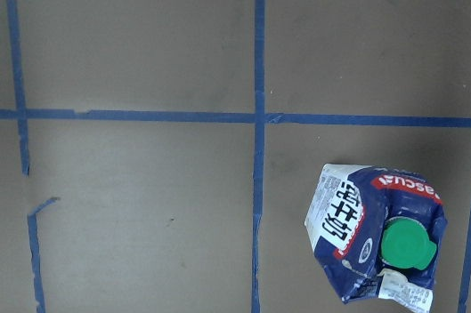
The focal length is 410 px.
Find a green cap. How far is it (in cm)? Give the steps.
Position in the image: (408, 248)
Edge pixels: (381, 242), (435, 244)
Apparent size = sqrt((435 - 381)^2 + (244 - 242)^2) = 54 px
True size: about 3.4 cm
Distance from the camera = focal length * true size / apparent size = 410 * 3.4 / 54 = 25.8 cm
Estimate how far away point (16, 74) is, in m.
0.412
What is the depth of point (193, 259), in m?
0.457
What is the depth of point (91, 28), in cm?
40.4
